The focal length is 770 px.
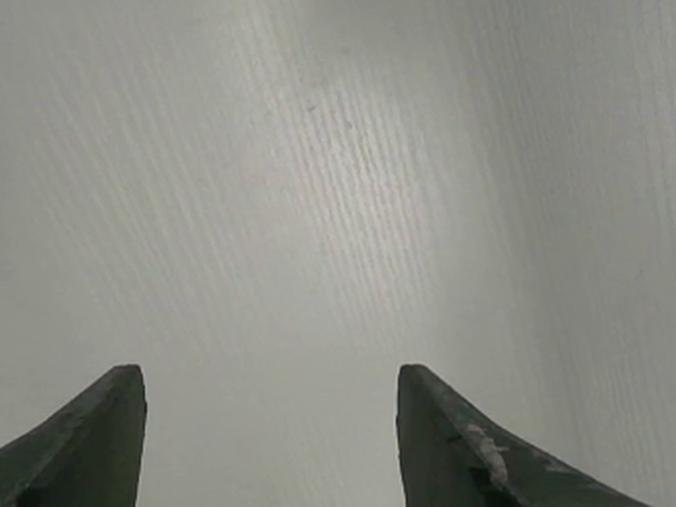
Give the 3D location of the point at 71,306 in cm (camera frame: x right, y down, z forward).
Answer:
(-11.6, 2.3, 32.4)

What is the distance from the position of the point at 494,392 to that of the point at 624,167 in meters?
0.106

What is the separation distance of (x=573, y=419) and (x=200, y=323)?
16.3 cm

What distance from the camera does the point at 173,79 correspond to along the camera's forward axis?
27.6 centimetres

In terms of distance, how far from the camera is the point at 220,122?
0.282 meters

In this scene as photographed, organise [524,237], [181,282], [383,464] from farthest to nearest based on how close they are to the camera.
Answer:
[383,464] → [181,282] → [524,237]

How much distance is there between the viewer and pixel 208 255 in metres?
0.308

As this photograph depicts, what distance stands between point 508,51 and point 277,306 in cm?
13.2

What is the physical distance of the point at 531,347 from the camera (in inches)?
12.38

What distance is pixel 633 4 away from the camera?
0.835 feet

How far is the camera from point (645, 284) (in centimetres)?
29.8

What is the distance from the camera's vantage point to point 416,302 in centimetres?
30.9

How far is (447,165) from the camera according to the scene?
0.283 meters

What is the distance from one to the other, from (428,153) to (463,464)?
0.648 ft

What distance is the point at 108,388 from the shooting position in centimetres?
12.4

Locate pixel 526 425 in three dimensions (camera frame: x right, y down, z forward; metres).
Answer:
(0.080, 0.074, 0.332)

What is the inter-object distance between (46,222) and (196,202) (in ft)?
0.216

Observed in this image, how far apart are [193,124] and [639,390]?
0.683 feet

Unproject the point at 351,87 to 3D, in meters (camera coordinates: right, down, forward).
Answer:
(0.004, -0.059, 0.273)

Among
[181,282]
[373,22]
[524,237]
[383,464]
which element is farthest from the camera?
[383,464]

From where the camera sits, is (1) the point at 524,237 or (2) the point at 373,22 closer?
(2) the point at 373,22

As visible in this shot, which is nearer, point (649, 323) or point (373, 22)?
point (373, 22)
